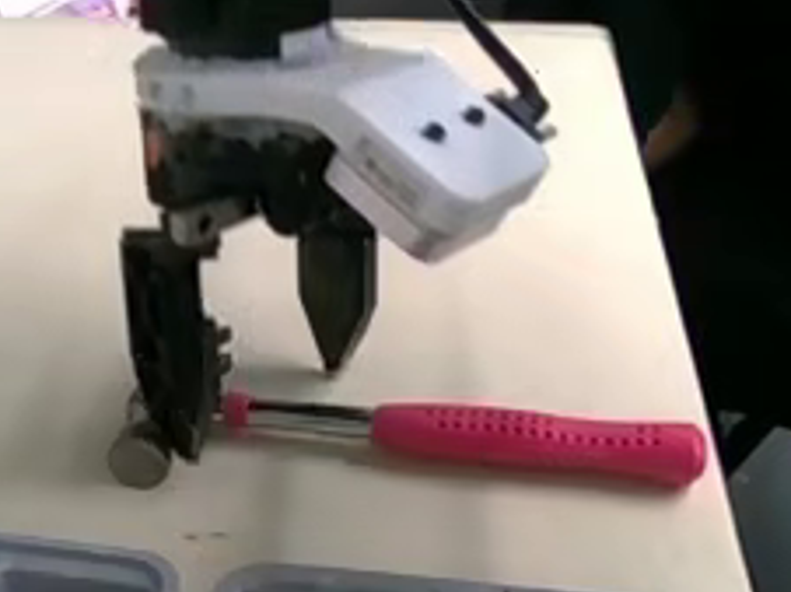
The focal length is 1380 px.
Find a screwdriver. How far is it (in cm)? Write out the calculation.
Pixel: (477, 436)
Edges: (225, 413), (706, 459)
Size in pixels = sqrt((706 - 225)**2 + (459 - 413)**2) = 483 px
Actual size ~ 14.4 cm
Distance = focal length * actual size / size in pixels = 1380 * 14.4 / 483 = 41.1 cm
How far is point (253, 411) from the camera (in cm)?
42.9
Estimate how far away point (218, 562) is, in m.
0.382
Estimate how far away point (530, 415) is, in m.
0.415
